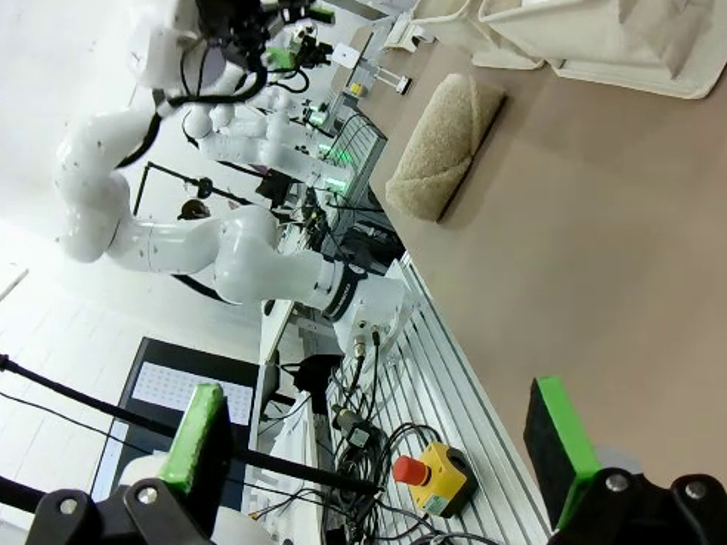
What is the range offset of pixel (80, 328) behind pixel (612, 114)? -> 2.900 m.
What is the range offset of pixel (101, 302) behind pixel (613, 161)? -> 3.311 m.
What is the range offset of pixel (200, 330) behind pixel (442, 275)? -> 3.383 m.
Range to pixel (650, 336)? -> 0.335 m.
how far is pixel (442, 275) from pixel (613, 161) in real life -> 0.290 m.
